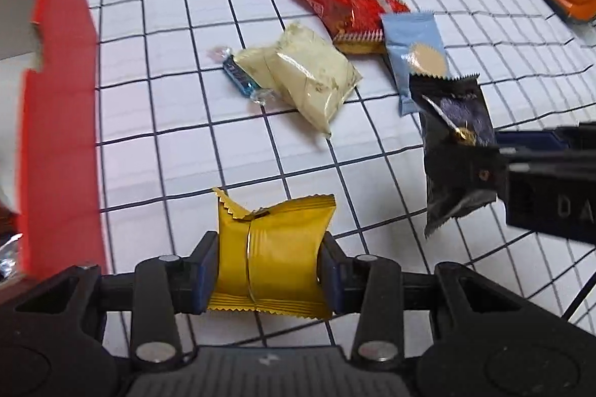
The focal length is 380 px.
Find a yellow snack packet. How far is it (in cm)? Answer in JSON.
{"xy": [271, 259], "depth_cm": 13.8}
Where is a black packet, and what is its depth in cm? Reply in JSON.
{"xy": [453, 141], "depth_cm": 16.2}
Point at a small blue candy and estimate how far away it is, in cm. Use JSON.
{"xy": [239, 73], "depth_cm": 26.7}
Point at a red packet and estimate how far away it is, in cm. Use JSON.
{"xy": [347, 5], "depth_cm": 28.2}
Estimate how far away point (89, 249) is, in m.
0.175
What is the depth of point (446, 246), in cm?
23.6
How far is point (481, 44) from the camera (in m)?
0.344
